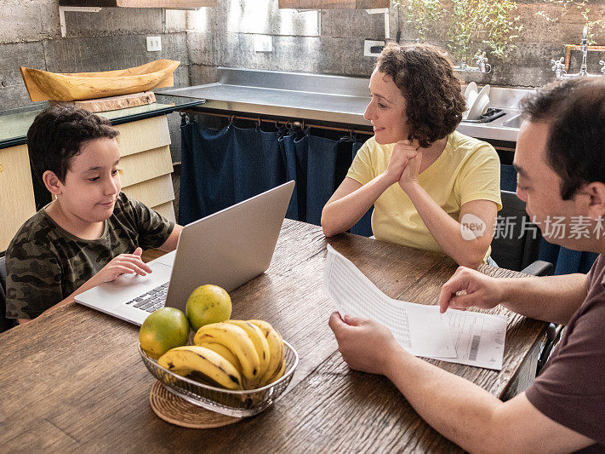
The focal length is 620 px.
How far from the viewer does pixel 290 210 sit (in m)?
3.38

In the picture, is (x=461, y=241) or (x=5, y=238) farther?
(x=5, y=238)

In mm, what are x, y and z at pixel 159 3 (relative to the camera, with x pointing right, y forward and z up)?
(-773, 3340, 1206)

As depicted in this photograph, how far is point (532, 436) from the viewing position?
0.82 m

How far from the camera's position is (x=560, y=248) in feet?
8.84

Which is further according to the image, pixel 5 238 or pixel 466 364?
pixel 5 238

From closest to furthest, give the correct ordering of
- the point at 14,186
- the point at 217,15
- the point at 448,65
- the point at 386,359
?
the point at 386,359 → the point at 448,65 → the point at 14,186 → the point at 217,15

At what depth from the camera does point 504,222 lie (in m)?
1.82

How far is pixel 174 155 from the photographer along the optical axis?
417cm

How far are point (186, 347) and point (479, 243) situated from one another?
93cm

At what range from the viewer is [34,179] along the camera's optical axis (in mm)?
2774

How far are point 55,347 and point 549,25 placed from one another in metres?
2.78

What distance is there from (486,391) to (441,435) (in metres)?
0.10

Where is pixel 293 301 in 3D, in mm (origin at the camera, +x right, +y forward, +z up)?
(-18, 1326, -159)

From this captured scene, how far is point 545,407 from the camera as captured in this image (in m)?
0.81

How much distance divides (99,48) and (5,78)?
62cm

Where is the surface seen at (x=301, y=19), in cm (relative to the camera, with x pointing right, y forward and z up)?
(0, 374, 126)

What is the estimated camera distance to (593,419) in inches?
30.4

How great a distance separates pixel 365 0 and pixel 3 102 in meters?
1.92

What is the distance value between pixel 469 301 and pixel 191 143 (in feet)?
8.96

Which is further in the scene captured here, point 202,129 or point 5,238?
point 202,129

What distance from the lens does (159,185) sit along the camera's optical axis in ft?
11.2

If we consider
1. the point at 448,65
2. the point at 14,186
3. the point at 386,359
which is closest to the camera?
the point at 386,359
